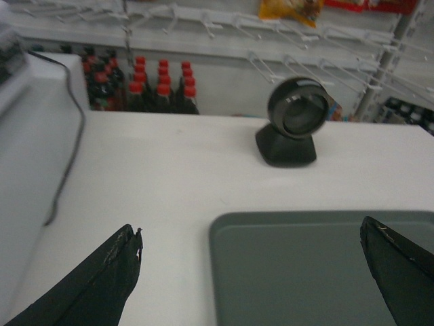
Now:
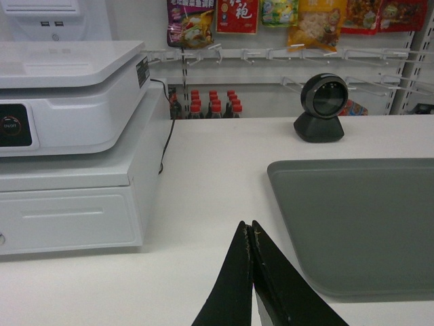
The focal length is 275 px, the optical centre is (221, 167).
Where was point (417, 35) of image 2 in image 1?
[404, 19]
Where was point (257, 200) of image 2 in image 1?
[188, 288]
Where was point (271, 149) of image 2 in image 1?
[222, 176]
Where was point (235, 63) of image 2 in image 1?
[194, 27]
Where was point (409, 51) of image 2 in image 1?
[392, 39]
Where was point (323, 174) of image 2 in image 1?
[285, 234]
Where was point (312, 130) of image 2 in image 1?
[278, 151]
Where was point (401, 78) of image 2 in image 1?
[378, 68]
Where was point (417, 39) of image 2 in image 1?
[403, 24]
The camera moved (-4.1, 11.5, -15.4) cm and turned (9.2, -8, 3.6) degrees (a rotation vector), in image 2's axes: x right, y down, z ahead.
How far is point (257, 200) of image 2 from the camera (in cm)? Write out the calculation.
In image 1: (188, 288)
Lens distortion: small
Without the rotation = (188, 288) rotated by (-9.2, 8, -3.6) degrees = (235, 345)
Parallax in y = 345 - 200 = 145 px
Pixels from centre = 345 - 167 = 178 px
Depth = (focal length · move down - pixels from centre · move ahead) / parallax = (275 · 11.5 - 178 · (-15.4)) / 145 = (3162.5 - (-2741.2)) / 145 = 5903.7 / 145 = 40.7 cm
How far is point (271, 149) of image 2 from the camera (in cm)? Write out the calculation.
In image 1: (222, 176)
Lens distortion: small
Without the rotation = (222, 176) rotated by (-9.2, 8, -3.6) degrees = (263, 220)
Parallax in y = 220 - 149 = 71 px
Pixels from centre = 220 - 167 = 53 px
Depth = (focal length · move down - pixels from centre · move ahead) / parallax = (275 · 11.5 - 53 · (-15.4)) / 71 = (3162.5 - (-816.2)) / 71 = 3978.7 / 71 = 56.0 cm
